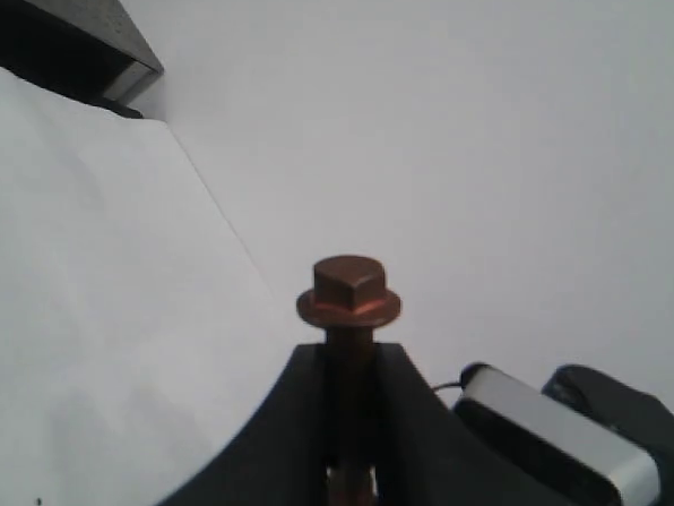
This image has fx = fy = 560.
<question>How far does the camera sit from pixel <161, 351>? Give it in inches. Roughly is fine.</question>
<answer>Maybe 19 inches.</answer>
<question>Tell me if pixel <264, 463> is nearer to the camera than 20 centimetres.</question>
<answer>yes</answer>
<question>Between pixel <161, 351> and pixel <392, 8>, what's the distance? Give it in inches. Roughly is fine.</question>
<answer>About 20 inches apart.</answer>
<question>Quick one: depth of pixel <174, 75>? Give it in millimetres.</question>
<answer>Pixel <174, 75> sits about 801 millimetres away.</answer>
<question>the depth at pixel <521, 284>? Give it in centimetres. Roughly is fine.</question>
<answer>Maybe 70 centimetres.</answer>
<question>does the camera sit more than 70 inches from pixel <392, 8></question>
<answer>no</answer>
